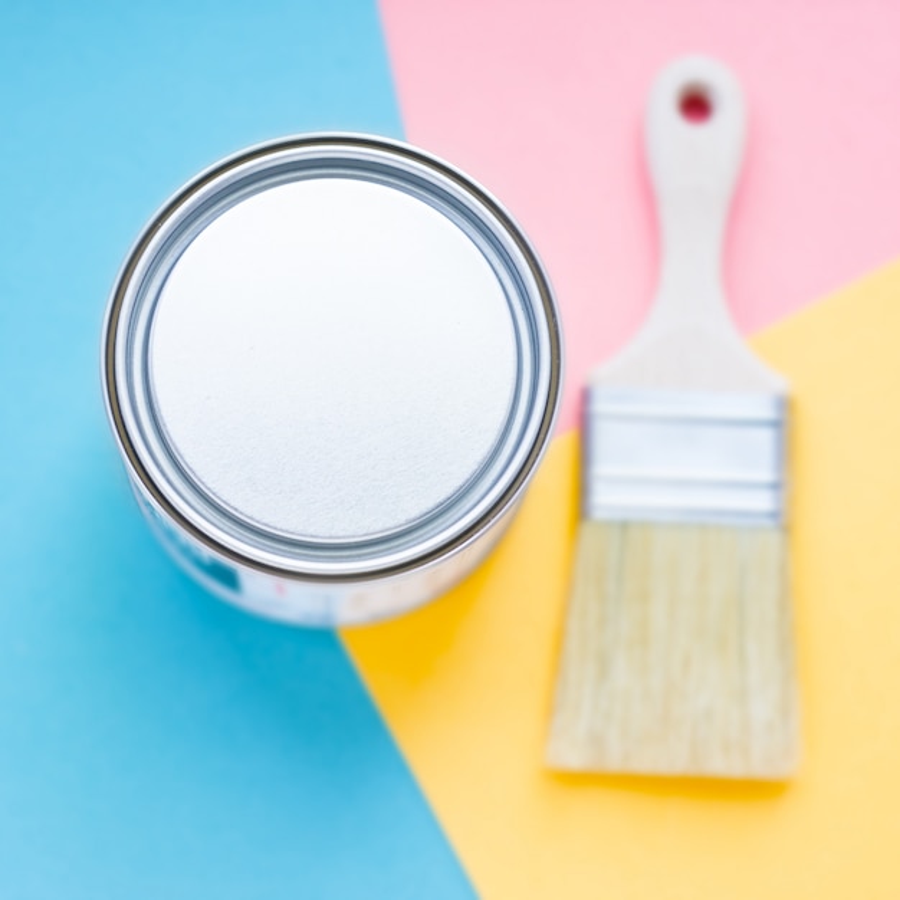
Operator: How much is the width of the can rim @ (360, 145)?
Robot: 10.7 cm
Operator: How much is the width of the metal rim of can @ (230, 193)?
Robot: 10.8 cm
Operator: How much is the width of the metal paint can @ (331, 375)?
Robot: 10.8 cm
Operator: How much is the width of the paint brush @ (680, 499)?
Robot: 5.8 cm
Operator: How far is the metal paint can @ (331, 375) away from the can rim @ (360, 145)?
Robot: 5.7 cm
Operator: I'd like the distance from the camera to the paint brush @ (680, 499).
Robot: 52.6 cm
